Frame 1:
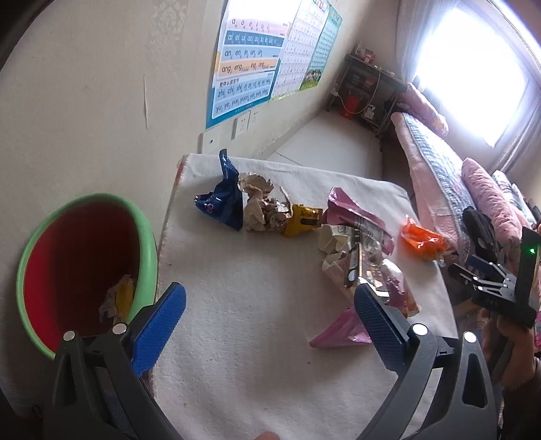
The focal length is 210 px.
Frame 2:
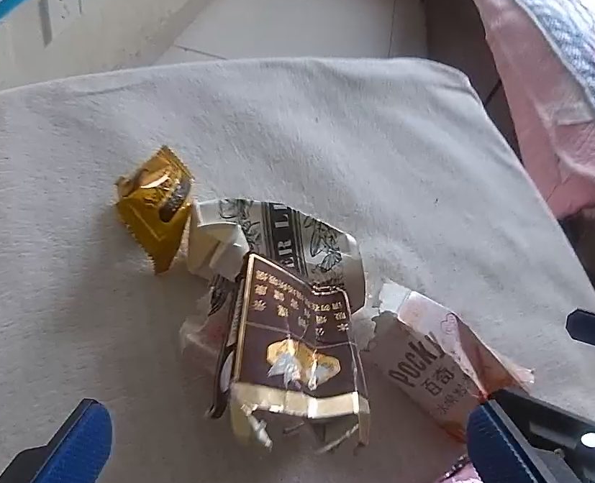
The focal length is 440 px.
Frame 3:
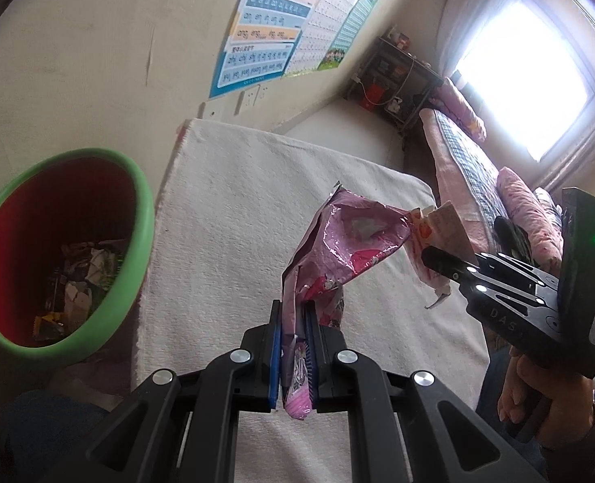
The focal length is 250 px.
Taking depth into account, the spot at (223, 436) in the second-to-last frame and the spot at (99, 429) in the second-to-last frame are 11.0 centimeters apart.
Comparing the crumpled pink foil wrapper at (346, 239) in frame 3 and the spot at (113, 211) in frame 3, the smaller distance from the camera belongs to the crumpled pink foil wrapper at (346, 239) in frame 3.
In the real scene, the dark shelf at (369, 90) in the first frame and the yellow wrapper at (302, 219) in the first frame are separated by 236.4 centimeters, point to point.
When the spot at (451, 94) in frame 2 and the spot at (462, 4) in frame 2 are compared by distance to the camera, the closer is the spot at (451, 94) in frame 2.
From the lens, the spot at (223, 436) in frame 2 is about 19.7 centimeters away.
